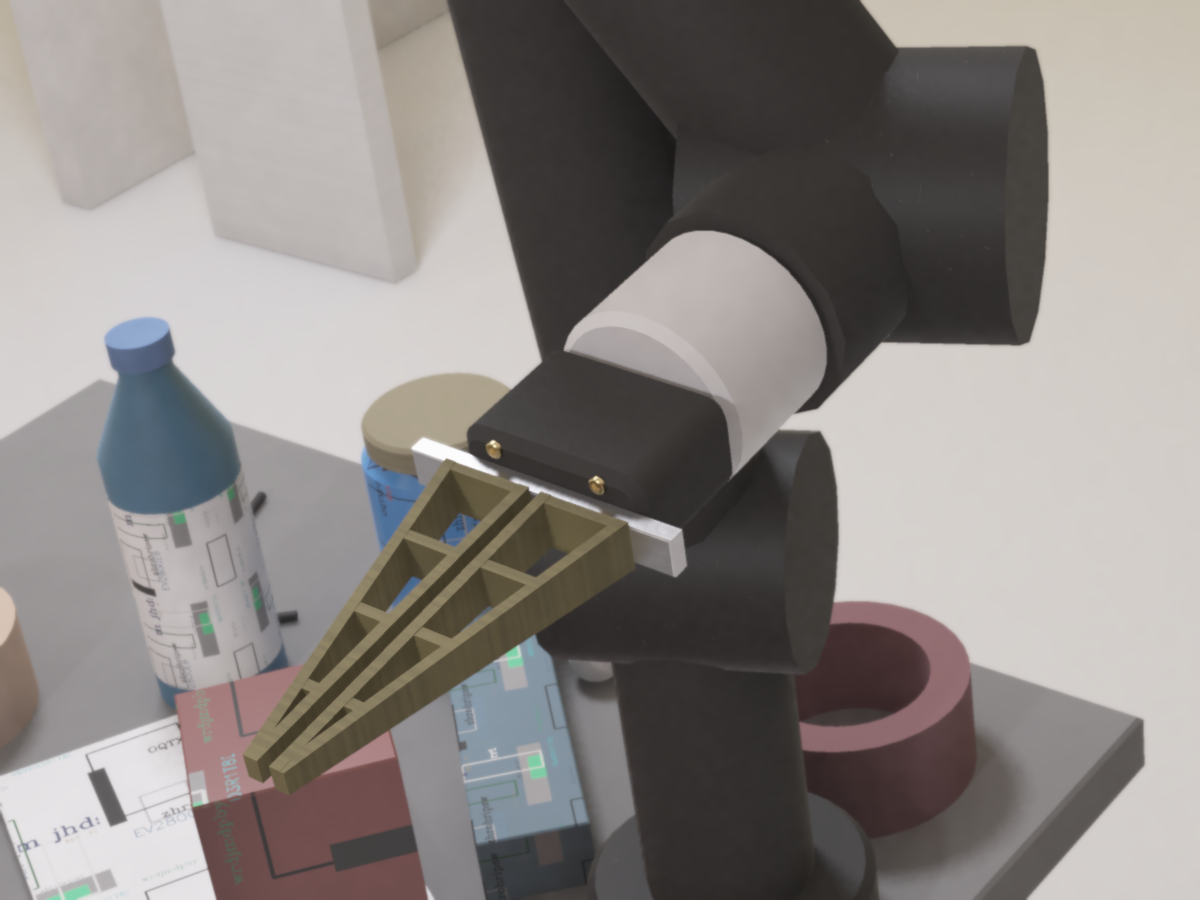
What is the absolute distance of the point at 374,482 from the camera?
4.034ft

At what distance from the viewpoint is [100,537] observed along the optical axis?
54.84 inches

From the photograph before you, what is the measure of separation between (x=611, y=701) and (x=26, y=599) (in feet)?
1.121

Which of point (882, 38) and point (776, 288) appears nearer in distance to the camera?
point (776, 288)

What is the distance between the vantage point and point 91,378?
9.708 feet

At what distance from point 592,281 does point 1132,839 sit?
4.378ft

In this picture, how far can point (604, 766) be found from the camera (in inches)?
45.76

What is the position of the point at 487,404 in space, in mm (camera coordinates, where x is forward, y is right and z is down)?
(1236, -54, -22)

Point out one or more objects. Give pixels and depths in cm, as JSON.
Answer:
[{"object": "box", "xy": [521, 777], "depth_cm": 110.9}]

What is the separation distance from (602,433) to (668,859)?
36.5cm

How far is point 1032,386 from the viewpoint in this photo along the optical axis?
266.5 cm

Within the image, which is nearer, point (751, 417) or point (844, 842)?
point (751, 417)

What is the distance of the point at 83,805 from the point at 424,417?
0.242 m

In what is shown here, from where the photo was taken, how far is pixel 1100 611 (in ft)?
7.581

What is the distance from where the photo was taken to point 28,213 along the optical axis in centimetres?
338.6

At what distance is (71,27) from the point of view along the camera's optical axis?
326.8 centimetres

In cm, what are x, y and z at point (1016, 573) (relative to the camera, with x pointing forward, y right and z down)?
(237.9, 38.6, 11.5)
